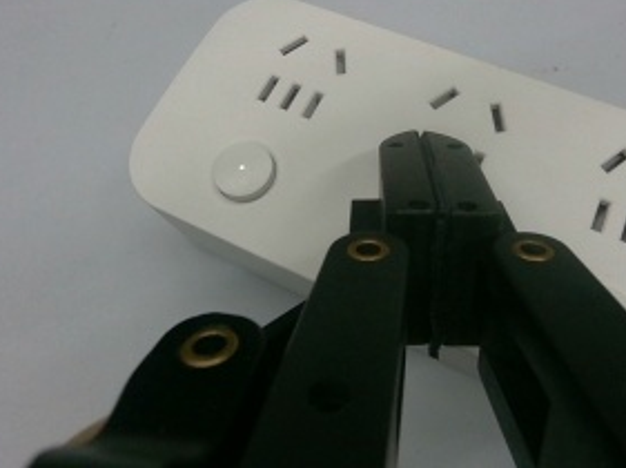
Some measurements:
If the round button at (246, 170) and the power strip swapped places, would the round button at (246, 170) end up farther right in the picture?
yes
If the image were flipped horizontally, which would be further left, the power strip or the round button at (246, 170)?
the power strip
